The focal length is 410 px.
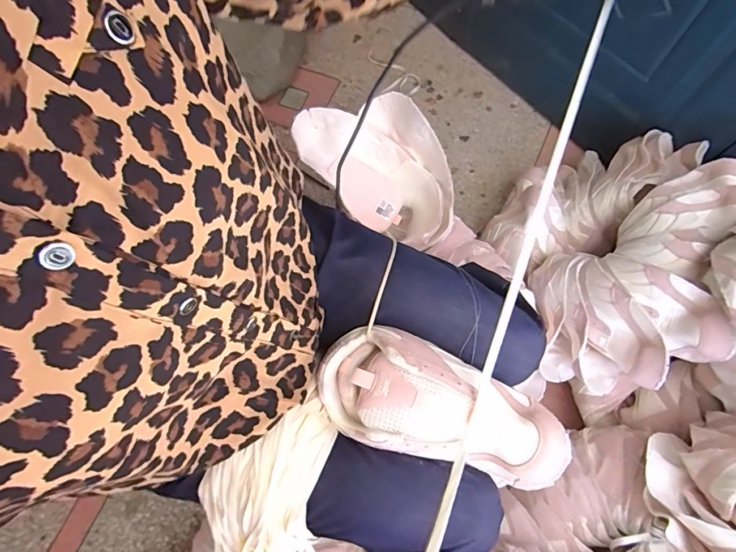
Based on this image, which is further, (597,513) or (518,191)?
(518,191)

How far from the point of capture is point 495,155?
3.284ft

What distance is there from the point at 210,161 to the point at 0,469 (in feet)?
0.548

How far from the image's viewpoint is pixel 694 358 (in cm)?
62.1

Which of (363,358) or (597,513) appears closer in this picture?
(363,358)

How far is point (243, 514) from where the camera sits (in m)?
0.378

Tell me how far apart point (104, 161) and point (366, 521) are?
376 mm

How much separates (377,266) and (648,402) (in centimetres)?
60.7

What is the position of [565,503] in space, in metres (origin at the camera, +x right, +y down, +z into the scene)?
(0.315, 0.363, 0.660)

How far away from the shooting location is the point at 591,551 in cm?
63.9

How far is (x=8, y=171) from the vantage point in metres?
0.145

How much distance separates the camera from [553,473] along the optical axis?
1.244ft

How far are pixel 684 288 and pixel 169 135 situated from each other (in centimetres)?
70.0

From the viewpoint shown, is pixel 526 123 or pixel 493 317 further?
pixel 526 123

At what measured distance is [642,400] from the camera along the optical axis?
73.6cm

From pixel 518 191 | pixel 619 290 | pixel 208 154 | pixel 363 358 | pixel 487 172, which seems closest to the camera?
pixel 208 154

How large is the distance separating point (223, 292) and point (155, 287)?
0.189 ft

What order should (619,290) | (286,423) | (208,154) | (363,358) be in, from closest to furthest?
(208,154) → (286,423) → (363,358) → (619,290)

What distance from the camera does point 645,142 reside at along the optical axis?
2.610ft

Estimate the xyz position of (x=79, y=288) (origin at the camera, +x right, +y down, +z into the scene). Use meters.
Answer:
(-0.125, 0.005, 0.176)

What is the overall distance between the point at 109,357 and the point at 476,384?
0.314 m

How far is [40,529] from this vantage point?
81.9 centimetres

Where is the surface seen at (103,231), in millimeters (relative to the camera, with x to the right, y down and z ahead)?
(-118, -20, 180)
